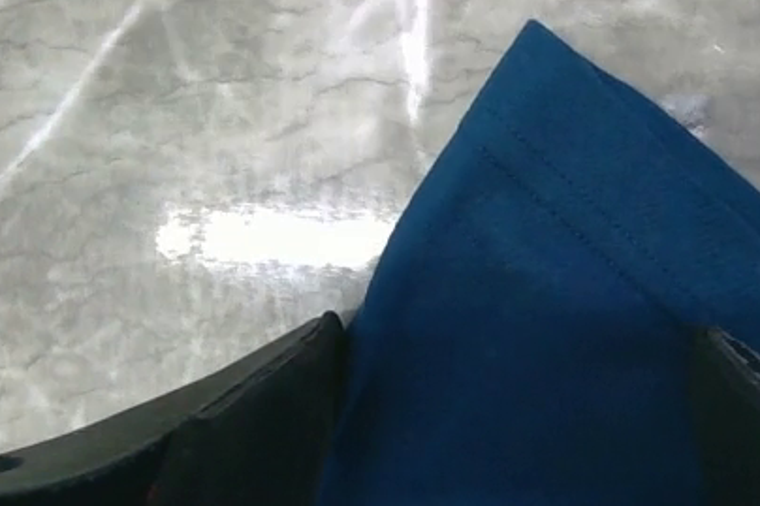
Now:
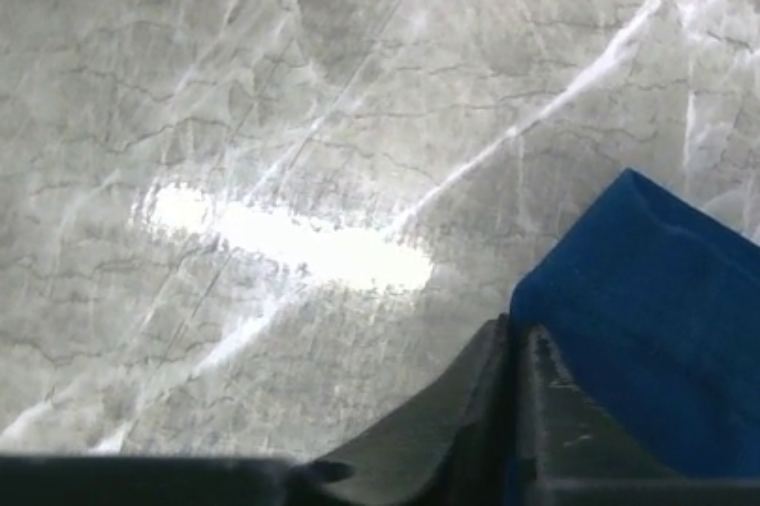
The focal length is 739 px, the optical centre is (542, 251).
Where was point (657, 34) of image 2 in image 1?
out of view
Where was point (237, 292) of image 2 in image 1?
out of view
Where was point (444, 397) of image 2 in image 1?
on the gripper
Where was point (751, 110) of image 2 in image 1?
out of view
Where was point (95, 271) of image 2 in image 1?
out of view
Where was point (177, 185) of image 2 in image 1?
out of view
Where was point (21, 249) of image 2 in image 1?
out of view
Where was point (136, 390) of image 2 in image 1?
out of view
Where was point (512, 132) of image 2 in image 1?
out of view
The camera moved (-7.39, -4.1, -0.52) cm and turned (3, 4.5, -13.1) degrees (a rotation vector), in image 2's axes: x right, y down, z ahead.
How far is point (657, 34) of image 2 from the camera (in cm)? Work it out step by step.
Match in image 1: out of view, so can't triangulate
Depth by eye ≈ 15.7 cm
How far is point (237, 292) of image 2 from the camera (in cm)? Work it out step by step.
Match in image 1: out of view, so can't triangulate
Depth by eye ≈ 15.1 cm
